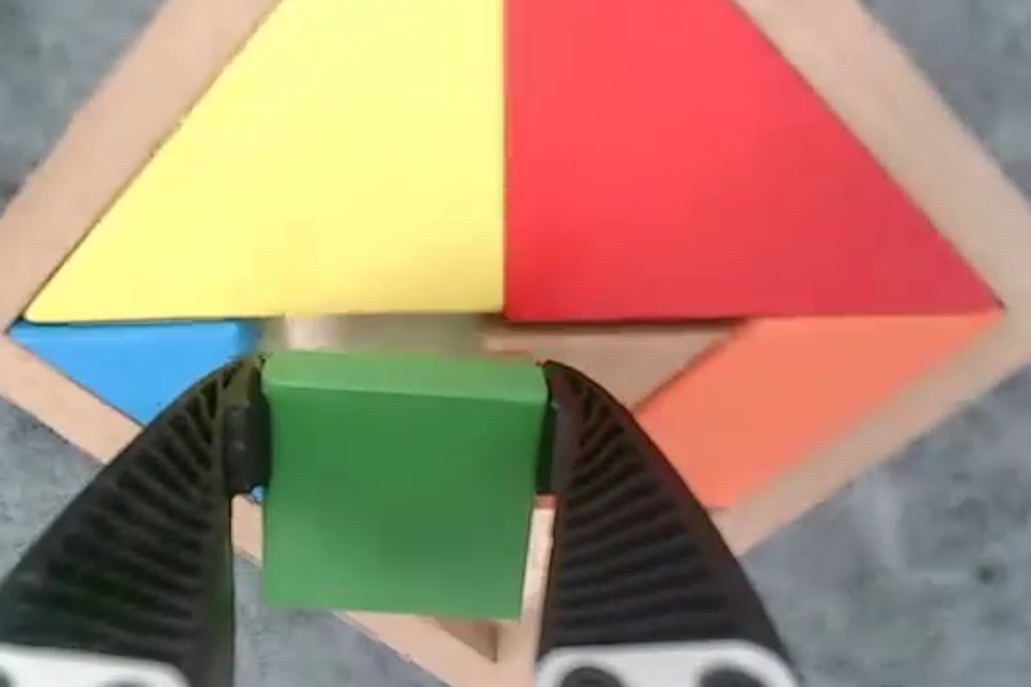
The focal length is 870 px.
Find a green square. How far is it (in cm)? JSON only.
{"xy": [399, 503], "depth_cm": 11.7}
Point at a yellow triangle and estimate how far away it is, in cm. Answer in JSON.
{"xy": [329, 181], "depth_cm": 11.7}
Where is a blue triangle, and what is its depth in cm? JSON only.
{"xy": [134, 365], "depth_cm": 13.0}
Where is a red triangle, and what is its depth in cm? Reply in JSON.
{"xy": [688, 183], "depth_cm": 11.5}
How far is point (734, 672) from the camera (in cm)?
7.6
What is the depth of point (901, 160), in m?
0.114
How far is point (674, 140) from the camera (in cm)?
11.3
